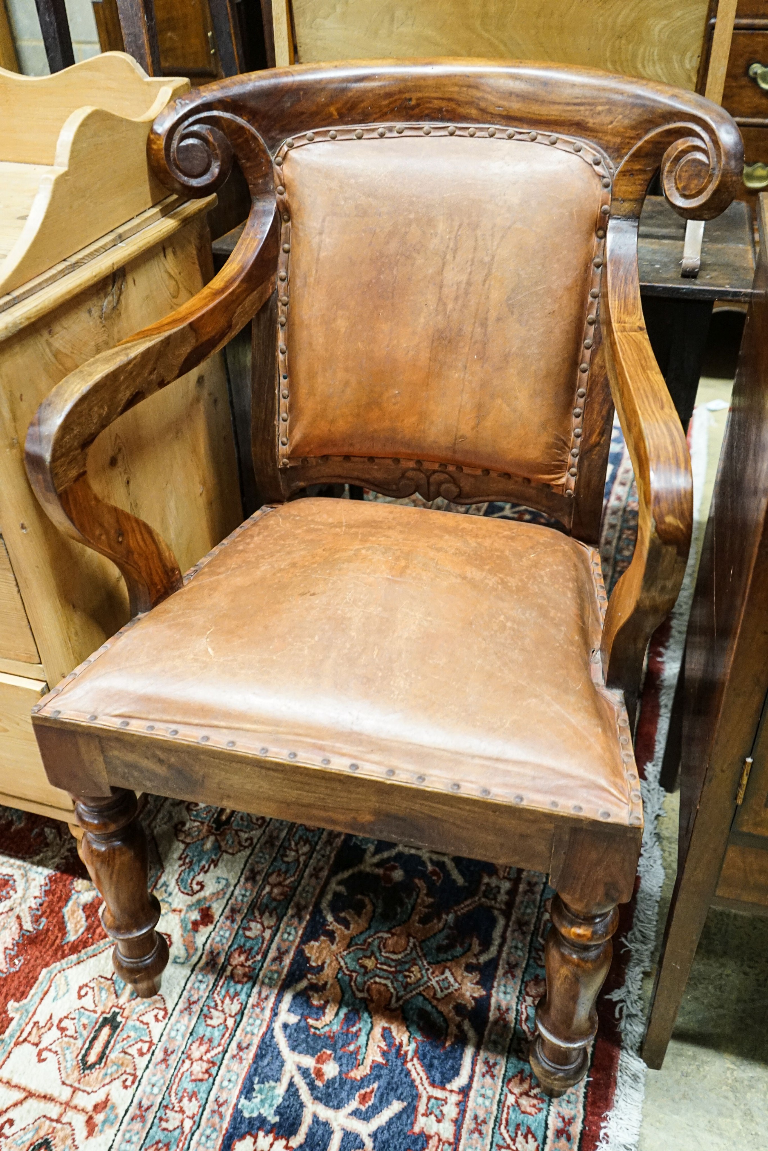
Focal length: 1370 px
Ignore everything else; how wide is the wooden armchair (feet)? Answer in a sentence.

The estimated width of the wooden armchair is 2.1 ft.

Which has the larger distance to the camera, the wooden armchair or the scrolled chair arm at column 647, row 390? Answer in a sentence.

Given the wooden armchair and the scrolled chair arm at column 647, row 390, the farther one from the lens is the wooden armchair.

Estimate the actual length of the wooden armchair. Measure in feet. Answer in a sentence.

Taking its longest dimension, the wooden armchair measures about 3.2 ft.

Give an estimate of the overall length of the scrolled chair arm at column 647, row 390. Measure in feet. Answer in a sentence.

Physically, the scrolled chair arm at column 647, row 390 is about 1.7 ft in length.

